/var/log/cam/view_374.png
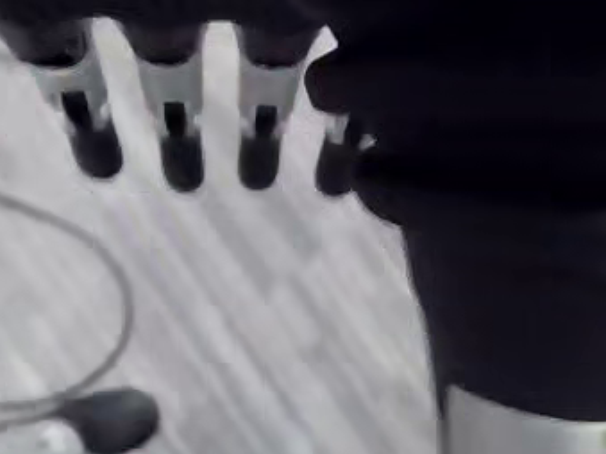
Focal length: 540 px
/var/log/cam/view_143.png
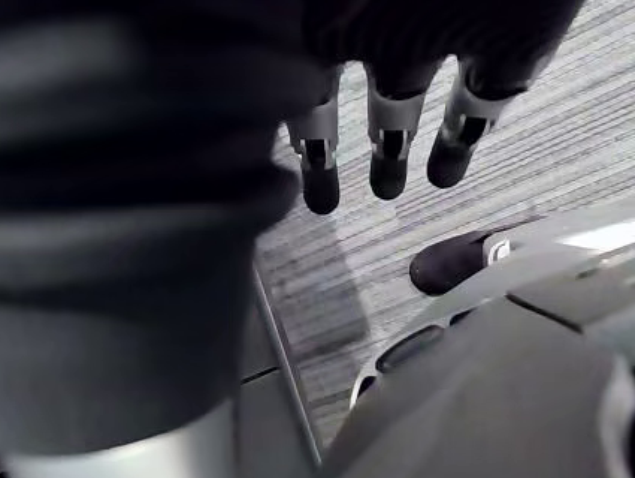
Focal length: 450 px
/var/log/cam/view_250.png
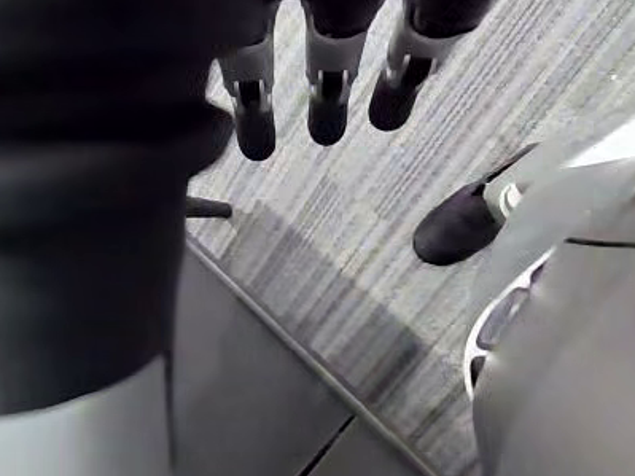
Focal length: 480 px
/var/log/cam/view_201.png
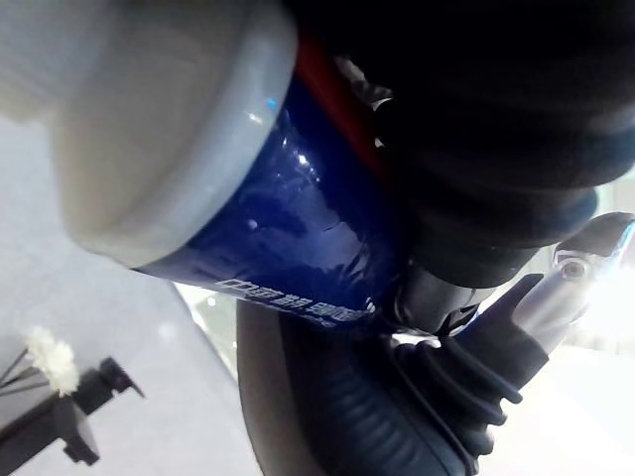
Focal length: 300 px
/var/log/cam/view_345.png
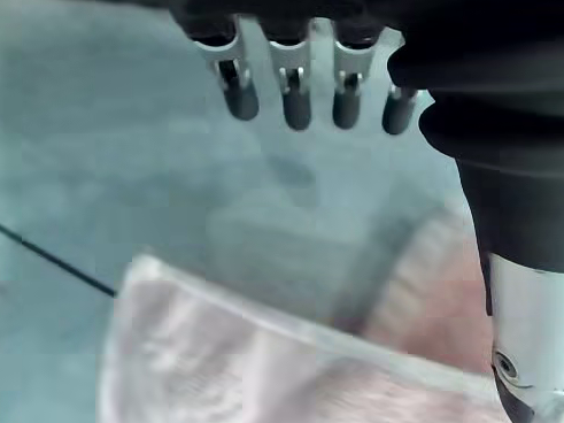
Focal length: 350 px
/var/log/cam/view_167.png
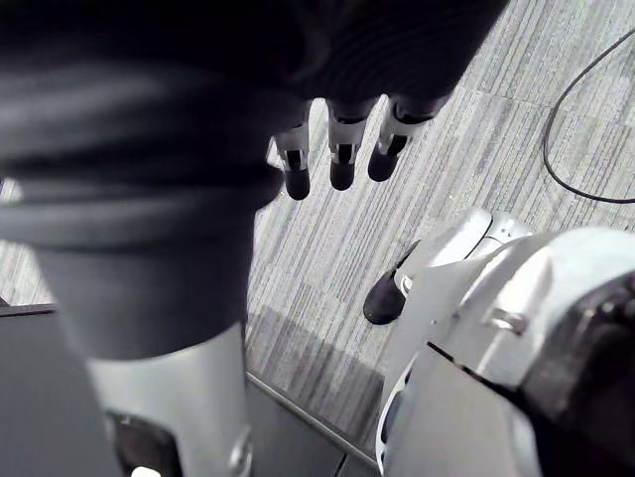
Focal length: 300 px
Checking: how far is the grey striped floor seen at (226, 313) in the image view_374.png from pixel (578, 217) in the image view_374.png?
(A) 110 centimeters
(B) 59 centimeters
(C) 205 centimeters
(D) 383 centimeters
(B) 59 centimeters
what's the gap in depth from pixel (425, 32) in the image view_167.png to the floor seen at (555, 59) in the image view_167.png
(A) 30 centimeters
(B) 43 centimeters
(B) 43 centimeters
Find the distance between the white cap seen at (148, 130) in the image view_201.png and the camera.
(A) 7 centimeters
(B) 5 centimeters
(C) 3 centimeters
(B) 5 centimeters
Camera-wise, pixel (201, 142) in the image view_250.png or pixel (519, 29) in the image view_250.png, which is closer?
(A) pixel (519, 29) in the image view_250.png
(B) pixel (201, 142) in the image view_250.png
(B) pixel (201, 142) in the image view_250.png
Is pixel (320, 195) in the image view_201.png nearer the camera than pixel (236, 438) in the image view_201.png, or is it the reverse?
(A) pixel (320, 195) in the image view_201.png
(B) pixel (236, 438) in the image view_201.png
(A) pixel (320, 195) in the image view_201.png
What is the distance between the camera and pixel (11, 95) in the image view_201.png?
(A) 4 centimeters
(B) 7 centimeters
(A) 4 centimeters
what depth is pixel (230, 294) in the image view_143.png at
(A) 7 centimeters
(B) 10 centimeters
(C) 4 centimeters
(A) 7 centimeters
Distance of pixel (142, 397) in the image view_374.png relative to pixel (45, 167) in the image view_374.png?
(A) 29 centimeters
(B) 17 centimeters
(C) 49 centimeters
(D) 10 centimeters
(A) 29 centimeters
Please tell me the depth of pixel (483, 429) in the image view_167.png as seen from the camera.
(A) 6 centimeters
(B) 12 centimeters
(A) 6 centimeters
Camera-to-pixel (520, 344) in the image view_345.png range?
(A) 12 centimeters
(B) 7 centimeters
(B) 7 centimeters
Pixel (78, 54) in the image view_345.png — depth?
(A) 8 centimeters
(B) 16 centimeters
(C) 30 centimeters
(C) 30 centimeters
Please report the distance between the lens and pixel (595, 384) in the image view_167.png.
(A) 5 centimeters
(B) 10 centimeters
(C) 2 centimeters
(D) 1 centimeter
(A) 5 centimeters
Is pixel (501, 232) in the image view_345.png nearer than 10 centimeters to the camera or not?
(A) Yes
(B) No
(A) Yes
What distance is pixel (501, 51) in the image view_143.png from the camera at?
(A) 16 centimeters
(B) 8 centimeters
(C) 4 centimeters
(B) 8 centimeters
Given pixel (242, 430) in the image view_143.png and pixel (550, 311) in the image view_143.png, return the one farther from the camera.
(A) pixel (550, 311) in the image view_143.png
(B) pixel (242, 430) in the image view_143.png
(B) pixel (242, 430) in the image view_143.png
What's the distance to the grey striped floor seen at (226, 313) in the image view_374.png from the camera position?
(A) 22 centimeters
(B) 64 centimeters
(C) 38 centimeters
(B) 64 centimeters
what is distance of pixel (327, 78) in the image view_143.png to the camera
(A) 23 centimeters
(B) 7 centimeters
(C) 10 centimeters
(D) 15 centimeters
(B) 7 centimeters
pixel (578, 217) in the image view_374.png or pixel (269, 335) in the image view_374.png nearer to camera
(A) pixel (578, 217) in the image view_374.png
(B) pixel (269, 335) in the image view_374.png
(A) pixel (578, 217) in the image view_374.png
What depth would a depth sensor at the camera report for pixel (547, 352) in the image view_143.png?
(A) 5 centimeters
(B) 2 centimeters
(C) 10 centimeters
(C) 10 centimeters
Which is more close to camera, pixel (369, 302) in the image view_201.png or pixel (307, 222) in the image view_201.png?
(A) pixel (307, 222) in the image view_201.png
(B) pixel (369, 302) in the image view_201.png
(A) pixel (307, 222) in the image view_201.png
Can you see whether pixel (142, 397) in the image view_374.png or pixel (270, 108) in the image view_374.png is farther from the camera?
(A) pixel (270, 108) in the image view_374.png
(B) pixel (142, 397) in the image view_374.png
(B) pixel (142, 397) in the image view_374.png
